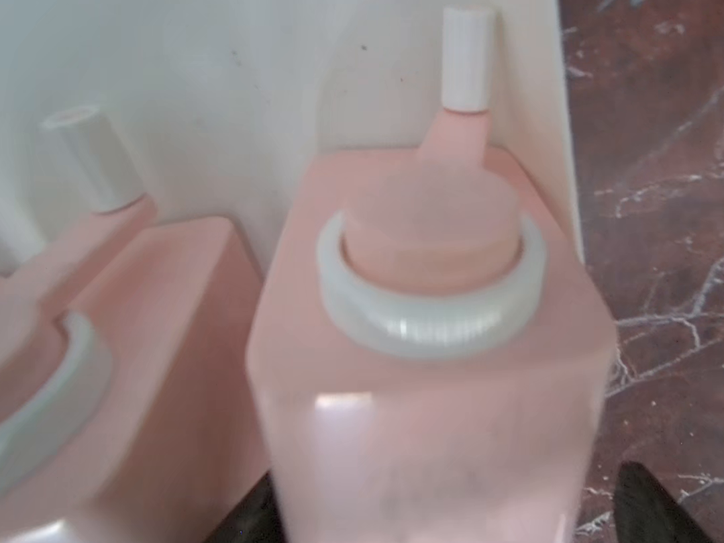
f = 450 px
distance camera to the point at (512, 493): 7.0cm
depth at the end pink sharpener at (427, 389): 5.9cm
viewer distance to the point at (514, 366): 5.9cm
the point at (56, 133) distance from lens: 10.7cm
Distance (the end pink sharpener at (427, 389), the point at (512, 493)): 2.6cm
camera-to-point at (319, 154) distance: 12.5cm
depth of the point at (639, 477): 8.1cm
